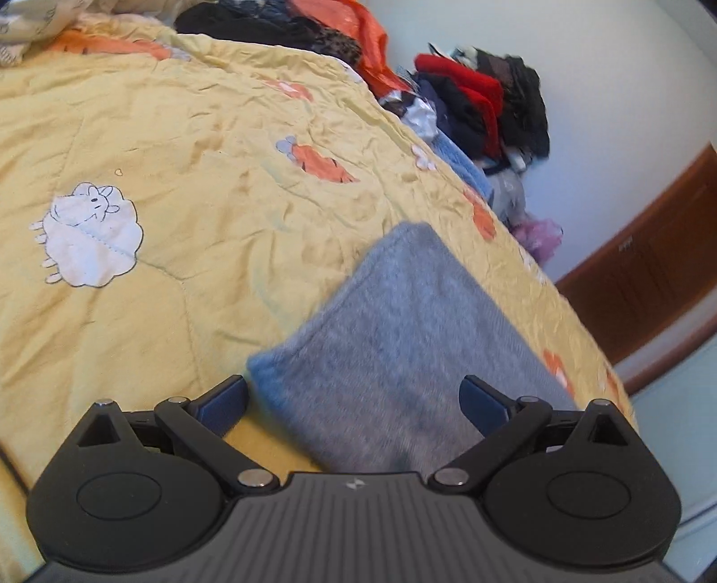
Q1. How much farther off is point (298, 429) than point (524, 546) in mm?
A1. 97 millimeters

Q2. What is the depth value of point (498, 193) in mm?
A2. 1698 millimeters

Q3. Which is further off, point (524, 258) or point (108, 115)?
A3. point (524, 258)

Q4. Verify: point (507, 241) has smaller depth from the camera than point (504, 173).
A4. yes

Q5. What distance is there between point (298, 429) and point (504, 173) in mm?
A5. 1975 millimeters

